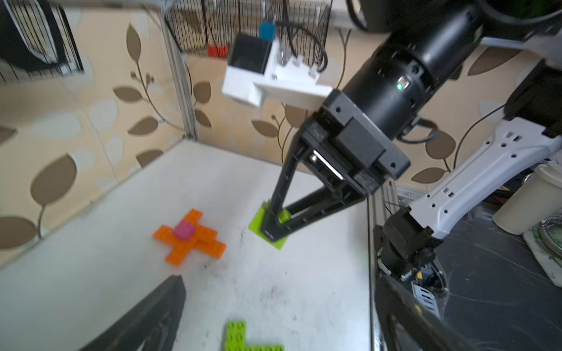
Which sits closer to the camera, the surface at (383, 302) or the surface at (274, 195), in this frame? surface at (383, 302)
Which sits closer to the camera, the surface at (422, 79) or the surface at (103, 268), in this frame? surface at (422, 79)
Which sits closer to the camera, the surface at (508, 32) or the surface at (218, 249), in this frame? surface at (508, 32)
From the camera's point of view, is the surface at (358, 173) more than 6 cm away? Yep
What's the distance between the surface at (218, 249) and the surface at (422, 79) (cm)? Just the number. 44
